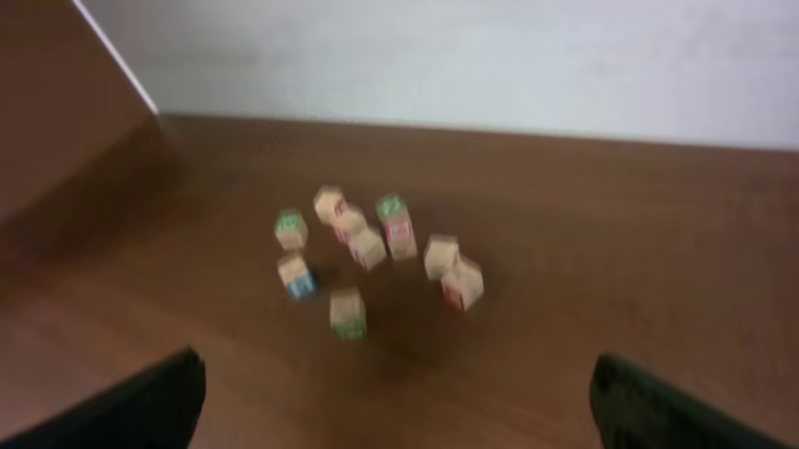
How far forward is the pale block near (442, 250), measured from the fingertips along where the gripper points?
31.2 cm
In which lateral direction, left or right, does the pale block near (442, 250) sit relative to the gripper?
right
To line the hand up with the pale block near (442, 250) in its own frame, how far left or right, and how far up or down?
right by 4.8 cm and down by 13.5 cm
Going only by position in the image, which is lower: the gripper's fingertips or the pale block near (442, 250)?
the gripper's fingertips
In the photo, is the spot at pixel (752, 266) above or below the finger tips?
above
